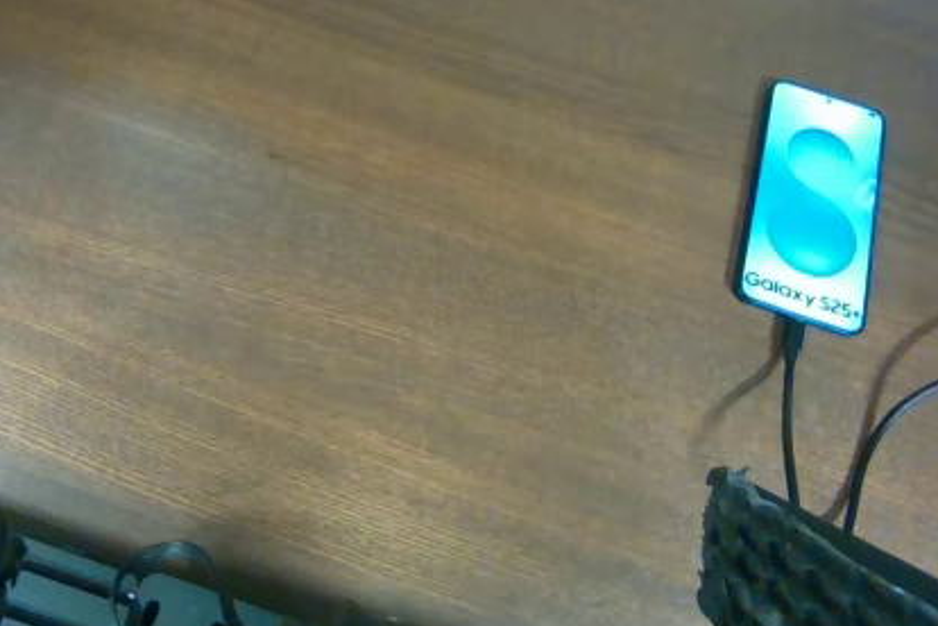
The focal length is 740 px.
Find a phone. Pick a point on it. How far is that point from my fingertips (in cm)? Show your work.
Where the fingertips would meet: at (354, 523), depth ≈ 9.5 cm
Phone: at (805, 257), depth ≈ 43.0 cm
Ahead = object depth - fingertip depth = 43.0 - 9.5 = 33.5 cm
Right of the fingertips ≈ 26.2 cm
Down from the fingertips ≈ -3.7 cm
Total distance = sqrt(ahead^2 + right^2 + down^2) = sqrt(33.5^2 + 26.2^2 + (-3.7)^2) = 42.7 cm
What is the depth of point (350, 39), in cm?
45.8
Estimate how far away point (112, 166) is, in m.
0.415
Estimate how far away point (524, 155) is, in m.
0.443
